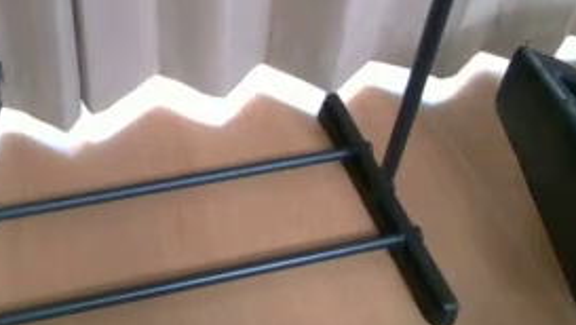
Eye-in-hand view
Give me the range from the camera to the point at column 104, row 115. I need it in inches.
Roughly 42.3 in

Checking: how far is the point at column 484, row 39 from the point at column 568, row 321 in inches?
Roughly 20.8 in

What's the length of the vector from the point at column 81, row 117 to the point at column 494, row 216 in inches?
Roughly 25.1 in

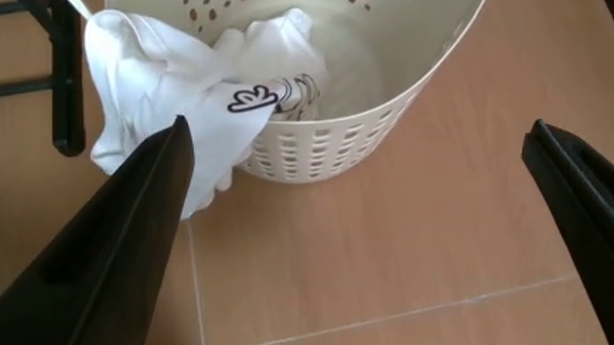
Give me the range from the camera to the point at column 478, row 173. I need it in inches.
Roughly 29.6 in

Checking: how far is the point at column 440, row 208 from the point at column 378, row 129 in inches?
Roughly 11.0 in

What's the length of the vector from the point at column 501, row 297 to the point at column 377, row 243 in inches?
Roughly 8.0 in

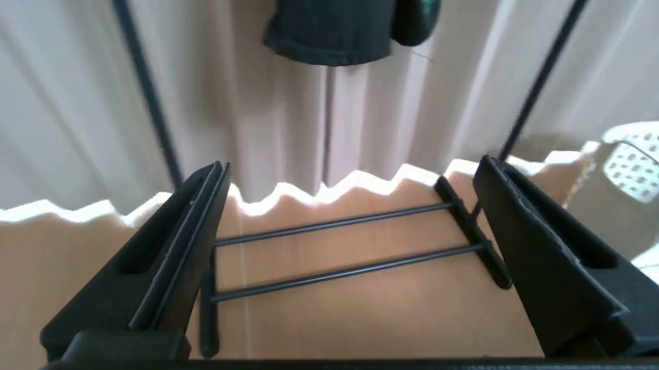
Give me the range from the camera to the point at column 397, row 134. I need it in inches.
Roughly 40.1 in

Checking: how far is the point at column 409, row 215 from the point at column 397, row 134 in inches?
Roughly 10.0 in

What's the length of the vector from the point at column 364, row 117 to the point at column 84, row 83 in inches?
Roughly 27.3 in

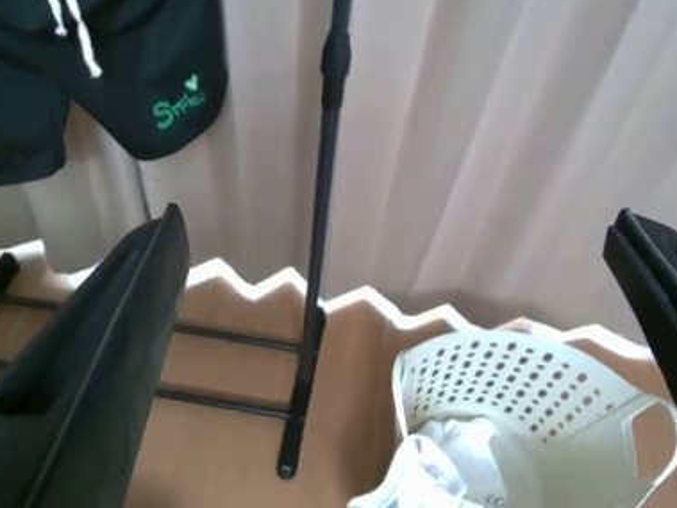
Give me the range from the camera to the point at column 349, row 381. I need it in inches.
Roughly 52.9 in

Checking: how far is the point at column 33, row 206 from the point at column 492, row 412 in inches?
Roughly 42.5 in

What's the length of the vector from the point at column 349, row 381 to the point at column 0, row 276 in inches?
Roughly 33.6 in

